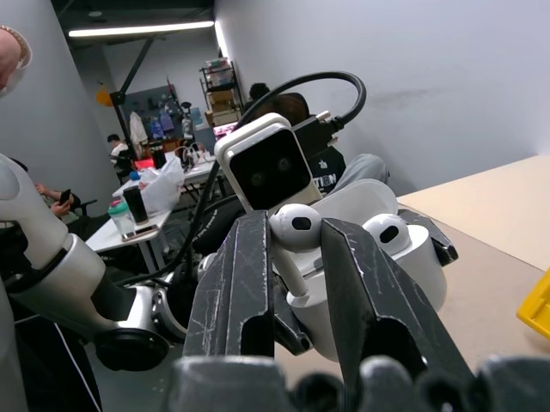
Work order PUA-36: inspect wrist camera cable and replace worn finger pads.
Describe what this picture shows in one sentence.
A dark gripper holds a white earbud by an open charging case, with a robot arm, a tan table and people in a cluttered workspace behind.
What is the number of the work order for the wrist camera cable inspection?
PUA-36
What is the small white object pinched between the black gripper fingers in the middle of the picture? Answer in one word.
Earbud
Which object, the surface at [272, 233] or the white case at [422, 267], has more distance to the camera?
the white case at [422, 267]
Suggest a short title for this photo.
Robot Gripper Handling an Earbud
